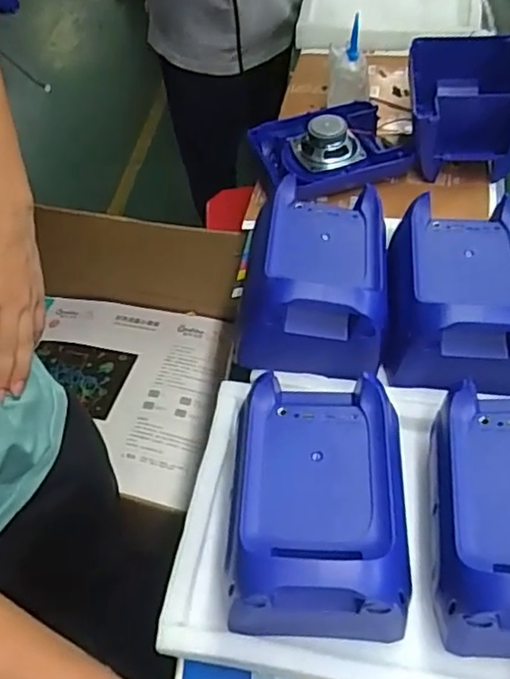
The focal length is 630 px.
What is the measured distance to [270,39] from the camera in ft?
4.49

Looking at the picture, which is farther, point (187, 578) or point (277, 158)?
point (277, 158)

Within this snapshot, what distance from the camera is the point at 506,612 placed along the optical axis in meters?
0.46

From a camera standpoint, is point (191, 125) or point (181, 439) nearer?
point (181, 439)

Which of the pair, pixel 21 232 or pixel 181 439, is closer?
pixel 21 232

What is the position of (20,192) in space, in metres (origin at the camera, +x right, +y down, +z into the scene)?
(-0.234, -0.146, 0.630)

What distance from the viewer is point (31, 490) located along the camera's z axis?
0.67m

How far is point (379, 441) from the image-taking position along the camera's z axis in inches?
23.10

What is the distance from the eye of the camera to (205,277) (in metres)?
1.10

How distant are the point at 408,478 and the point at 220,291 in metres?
0.56

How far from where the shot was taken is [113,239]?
1.09 metres

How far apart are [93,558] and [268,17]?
1093mm

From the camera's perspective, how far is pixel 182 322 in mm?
1201

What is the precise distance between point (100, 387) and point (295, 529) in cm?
67.3

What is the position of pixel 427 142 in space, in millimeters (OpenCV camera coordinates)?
(256, -293, 928)

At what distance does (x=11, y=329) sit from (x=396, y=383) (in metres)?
0.41

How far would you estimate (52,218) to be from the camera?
1.08 metres

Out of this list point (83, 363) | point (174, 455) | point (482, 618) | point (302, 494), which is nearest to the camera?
point (482, 618)

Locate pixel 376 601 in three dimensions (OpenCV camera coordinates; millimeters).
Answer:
(95, 205, 491)

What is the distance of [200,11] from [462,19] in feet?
1.89

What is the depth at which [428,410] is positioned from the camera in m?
0.68

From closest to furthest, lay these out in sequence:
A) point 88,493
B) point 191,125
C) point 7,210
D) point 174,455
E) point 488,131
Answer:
point 7,210, point 88,493, point 488,131, point 174,455, point 191,125

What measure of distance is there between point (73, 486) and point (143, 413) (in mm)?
331
